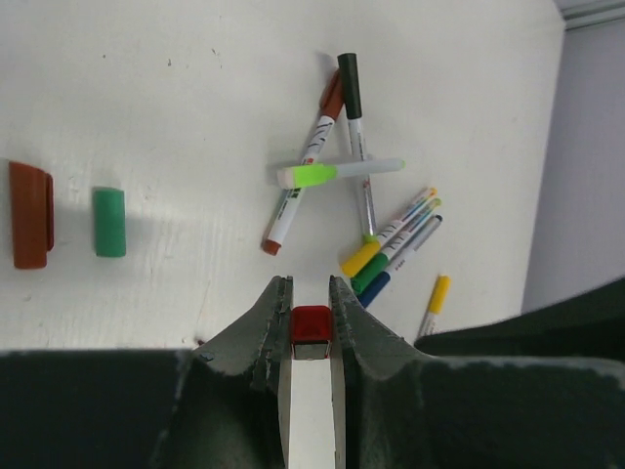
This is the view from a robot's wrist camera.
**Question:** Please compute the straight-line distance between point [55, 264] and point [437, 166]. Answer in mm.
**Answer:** 334 millimetres

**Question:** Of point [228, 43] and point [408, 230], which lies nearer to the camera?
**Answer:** point [228, 43]

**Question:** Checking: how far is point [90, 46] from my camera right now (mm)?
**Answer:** 163 millimetres

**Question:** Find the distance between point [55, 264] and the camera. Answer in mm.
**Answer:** 164 millimetres

